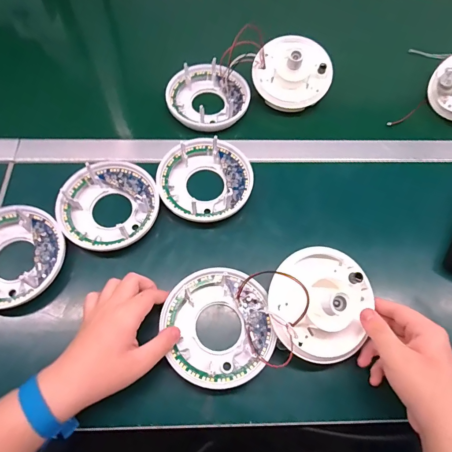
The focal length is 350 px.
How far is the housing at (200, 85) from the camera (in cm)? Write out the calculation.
Opposite edges: (165, 94), (250, 94)
Actual span ≈ 13.8 cm
Apparent span = 250 − 165 = 85 px
Depth = focal length × actual span / apparent span = 350 × 13.8 / 85 = 56.8 cm
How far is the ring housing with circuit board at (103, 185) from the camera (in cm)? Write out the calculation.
Opposite edges: (55, 206), (159, 206)
Actual span ≈ 14.2 cm
Apparent span = 159 − 55 = 104 px
Depth = focal length × actual span / apparent span = 350 × 14.2 / 104 = 47.8 cm
